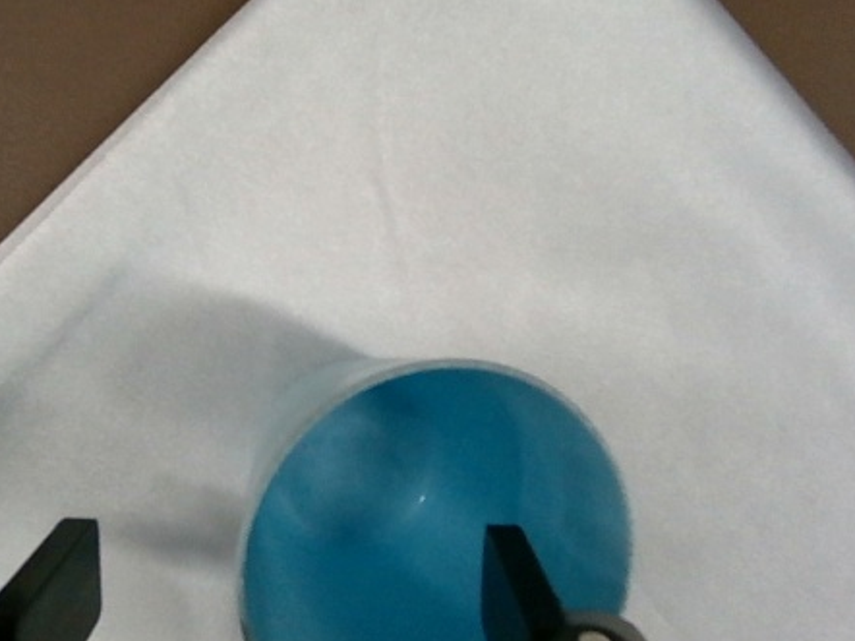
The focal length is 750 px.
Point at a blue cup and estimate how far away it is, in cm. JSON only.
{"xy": [403, 457], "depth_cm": 21.8}
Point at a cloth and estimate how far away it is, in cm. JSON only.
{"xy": [484, 134], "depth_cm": 22.3}
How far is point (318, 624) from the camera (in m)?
0.165
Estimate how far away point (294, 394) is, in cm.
21.2
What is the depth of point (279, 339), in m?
0.213
